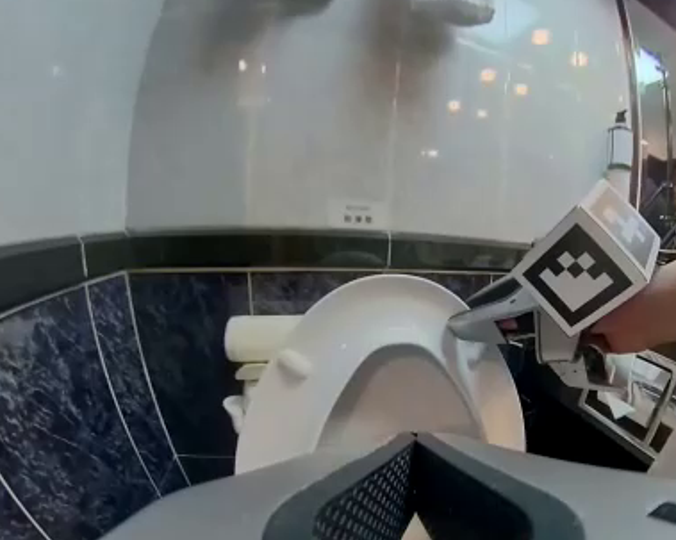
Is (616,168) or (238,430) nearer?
(238,430)

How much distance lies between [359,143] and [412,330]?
33.2 centimetres

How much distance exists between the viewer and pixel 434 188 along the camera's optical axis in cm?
46.0

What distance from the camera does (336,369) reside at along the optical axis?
249 mm

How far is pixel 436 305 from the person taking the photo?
0.920ft

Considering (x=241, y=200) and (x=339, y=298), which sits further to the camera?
(x=241, y=200)

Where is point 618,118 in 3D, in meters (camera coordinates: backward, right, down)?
(-0.410, 0.675, -0.428)

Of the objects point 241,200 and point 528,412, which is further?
point 528,412

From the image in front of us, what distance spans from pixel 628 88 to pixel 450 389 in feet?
3.297

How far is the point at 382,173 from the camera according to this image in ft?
1.485

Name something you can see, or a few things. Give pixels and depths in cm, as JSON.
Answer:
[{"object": "small bumper", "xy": [289, 364], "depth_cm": 26.0}]

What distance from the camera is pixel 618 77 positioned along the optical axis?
1.376 feet

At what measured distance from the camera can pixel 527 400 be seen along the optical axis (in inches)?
21.32

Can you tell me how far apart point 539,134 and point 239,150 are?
0.589m

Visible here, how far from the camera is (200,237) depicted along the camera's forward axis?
45.3 centimetres

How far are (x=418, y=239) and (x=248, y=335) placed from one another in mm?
323

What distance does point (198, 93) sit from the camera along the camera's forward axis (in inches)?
16.43

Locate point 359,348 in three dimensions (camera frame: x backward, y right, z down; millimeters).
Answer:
(-256, 19, 76)
